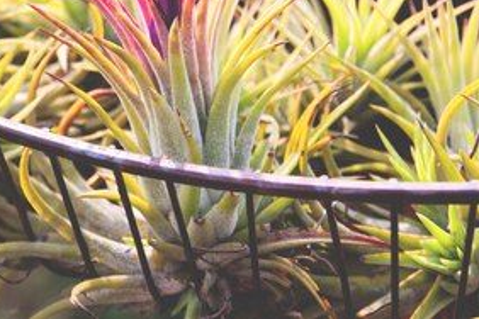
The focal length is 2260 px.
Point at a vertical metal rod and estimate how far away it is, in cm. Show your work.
Position in the image: (136, 236)
Edge pixels: (116, 170), (157, 302)
Span in pixels = √((157 − 116)² + (302 − 170)²) = 138 px
Actual span ≈ 5.0 cm
Depth = focal length × actual span / span in pixels = 2260 × 5.0 / 138 = 81.9 cm
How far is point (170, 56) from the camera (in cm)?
84.6
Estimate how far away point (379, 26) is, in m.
0.93
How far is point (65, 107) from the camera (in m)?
0.95
